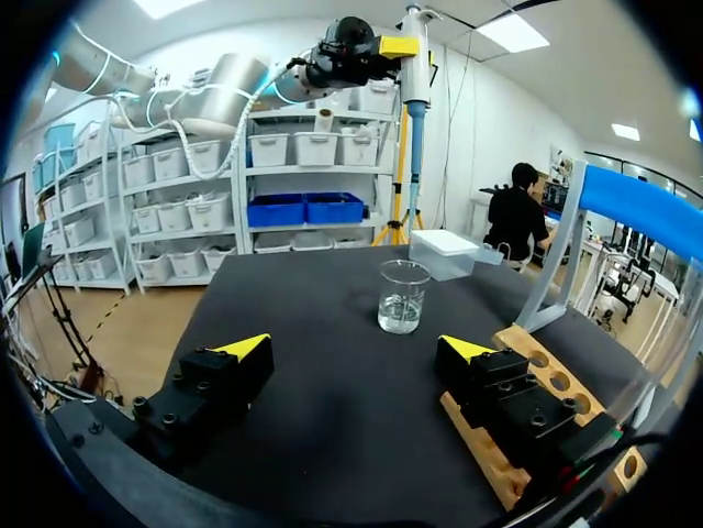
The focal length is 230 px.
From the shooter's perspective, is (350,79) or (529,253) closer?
(350,79)

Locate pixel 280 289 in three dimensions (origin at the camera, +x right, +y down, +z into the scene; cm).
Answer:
(-13.1, 5.7, 38.4)

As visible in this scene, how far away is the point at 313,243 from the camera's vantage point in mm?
1960

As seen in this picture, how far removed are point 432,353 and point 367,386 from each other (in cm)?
9.5

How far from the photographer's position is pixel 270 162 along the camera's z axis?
147.4cm

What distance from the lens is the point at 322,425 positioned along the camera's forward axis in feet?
0.548

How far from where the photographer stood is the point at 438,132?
6.994 ft

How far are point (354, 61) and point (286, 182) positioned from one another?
1.964 metres

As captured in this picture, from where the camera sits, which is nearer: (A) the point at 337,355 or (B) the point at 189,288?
(A) the point at 337,355

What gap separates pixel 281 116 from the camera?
1346mm

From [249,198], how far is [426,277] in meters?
1.849

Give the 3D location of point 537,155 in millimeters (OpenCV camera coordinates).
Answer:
(2927, -1631, 2611)

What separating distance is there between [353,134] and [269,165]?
62.9 centimetres

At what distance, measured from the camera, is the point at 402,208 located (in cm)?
234.7

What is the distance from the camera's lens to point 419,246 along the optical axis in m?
0.484

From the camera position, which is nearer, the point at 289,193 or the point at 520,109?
the point at 289,193

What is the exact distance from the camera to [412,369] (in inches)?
9.27
